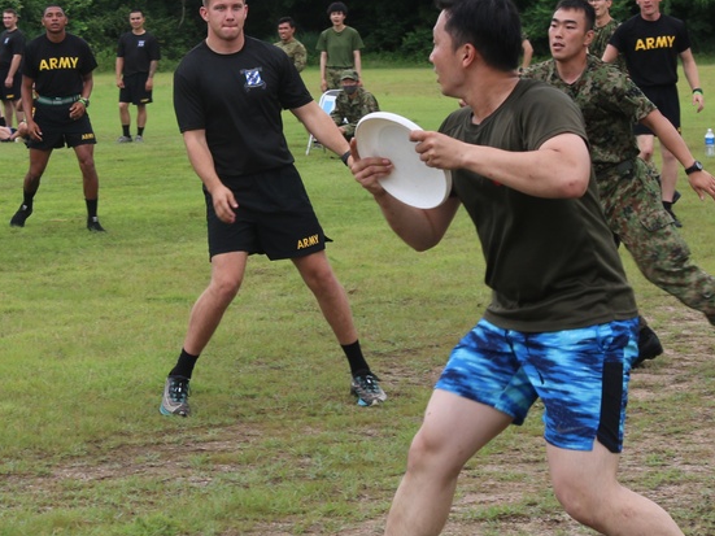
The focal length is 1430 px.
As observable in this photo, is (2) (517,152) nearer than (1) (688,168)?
Yes

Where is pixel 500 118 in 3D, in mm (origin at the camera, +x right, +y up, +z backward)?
(411, 430, -4141)

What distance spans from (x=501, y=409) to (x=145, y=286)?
22.9ft

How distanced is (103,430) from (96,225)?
6892 mm

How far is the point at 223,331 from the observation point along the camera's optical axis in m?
9.27

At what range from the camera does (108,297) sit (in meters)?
10.5

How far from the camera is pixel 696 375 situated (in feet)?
26.0

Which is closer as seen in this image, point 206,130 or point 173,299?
point 206,130

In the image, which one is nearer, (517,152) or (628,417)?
(517,152)

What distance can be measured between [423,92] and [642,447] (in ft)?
86.0

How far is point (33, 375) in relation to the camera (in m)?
8.09

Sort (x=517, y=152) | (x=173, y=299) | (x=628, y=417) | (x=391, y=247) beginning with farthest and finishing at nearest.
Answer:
(x=391, y=247) > (x=173, y=299) > (x=628, y=417) > (x=517, y=152)

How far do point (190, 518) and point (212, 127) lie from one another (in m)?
2.49

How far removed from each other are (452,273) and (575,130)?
23.3ft

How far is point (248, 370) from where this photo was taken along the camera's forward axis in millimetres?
8251

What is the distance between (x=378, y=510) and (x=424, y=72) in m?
38.0

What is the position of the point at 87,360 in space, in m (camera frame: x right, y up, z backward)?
(-1.60, -0.55, -8.47)

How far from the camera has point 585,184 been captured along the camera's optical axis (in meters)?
3.92

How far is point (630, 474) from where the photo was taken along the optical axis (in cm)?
610

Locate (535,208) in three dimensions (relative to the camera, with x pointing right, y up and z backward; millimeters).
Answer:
(513, 172, -4147)

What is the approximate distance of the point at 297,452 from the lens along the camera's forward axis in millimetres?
6569

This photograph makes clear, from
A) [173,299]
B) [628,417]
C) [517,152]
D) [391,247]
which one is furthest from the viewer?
[391,247]

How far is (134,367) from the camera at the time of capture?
8257 millimetres
